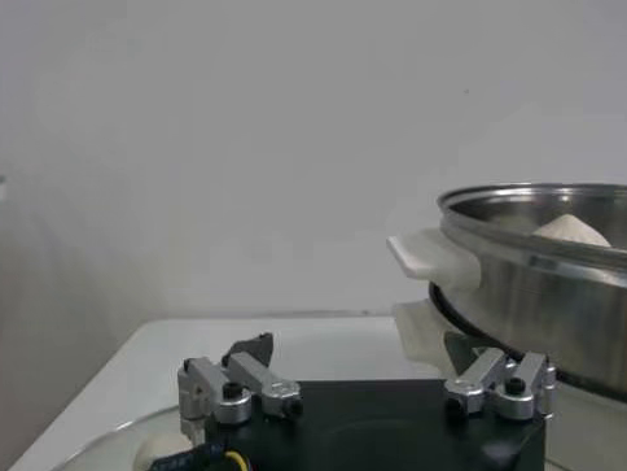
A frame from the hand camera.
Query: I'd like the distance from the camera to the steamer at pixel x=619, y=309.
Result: 184 millimetres.
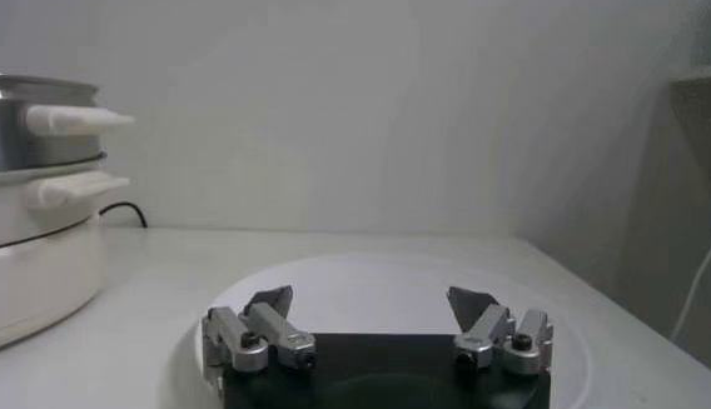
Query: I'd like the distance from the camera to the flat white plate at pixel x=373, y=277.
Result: 493 millimetres.
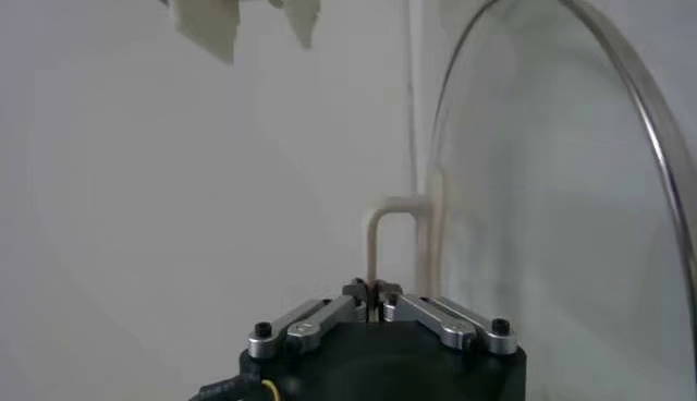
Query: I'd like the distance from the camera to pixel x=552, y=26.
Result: 178 millimetres.
